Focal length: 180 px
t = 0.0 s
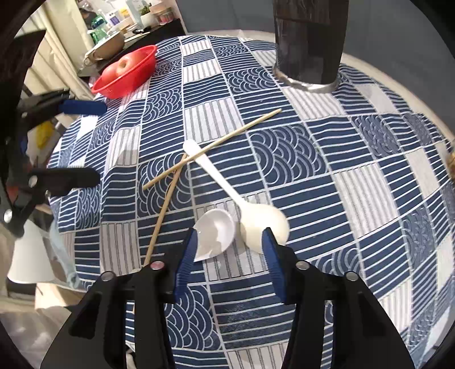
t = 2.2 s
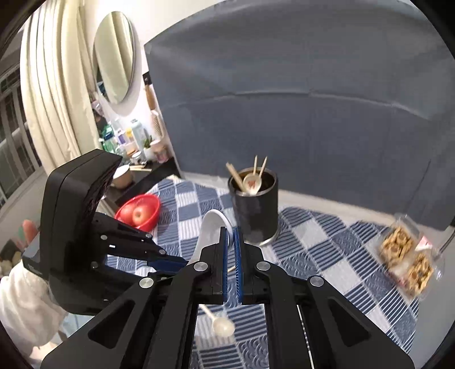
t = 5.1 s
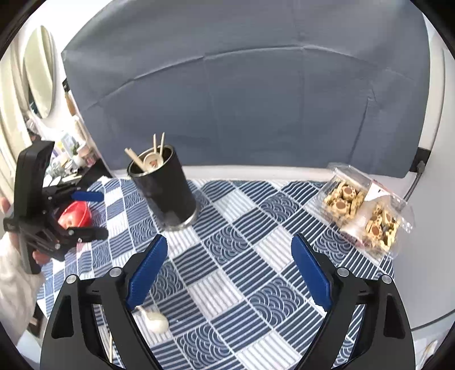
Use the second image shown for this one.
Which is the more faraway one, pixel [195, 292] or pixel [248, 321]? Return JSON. {"result": "pixel [248, 321]"}
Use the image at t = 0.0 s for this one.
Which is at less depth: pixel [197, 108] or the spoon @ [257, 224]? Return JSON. {"result": "spoon @ [257, 224]"}
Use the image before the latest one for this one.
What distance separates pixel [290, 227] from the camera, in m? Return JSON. {"result_m": 0.434}
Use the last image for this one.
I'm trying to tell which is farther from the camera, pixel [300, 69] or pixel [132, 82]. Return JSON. {"result": "pixel [132, 82]"}
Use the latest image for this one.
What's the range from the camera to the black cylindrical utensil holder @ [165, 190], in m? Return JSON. {"result_m": 0.311}
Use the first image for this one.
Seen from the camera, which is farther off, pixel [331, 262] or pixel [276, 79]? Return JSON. {"result": "pixel [276, 79]"}
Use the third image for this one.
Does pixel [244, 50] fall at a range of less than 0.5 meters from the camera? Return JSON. {"result": true}
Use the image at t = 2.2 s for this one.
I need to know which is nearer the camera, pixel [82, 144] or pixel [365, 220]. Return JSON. {"result": "pixel [365, 220]"}
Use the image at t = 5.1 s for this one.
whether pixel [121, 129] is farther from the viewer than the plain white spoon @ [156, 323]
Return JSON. {"result": true}
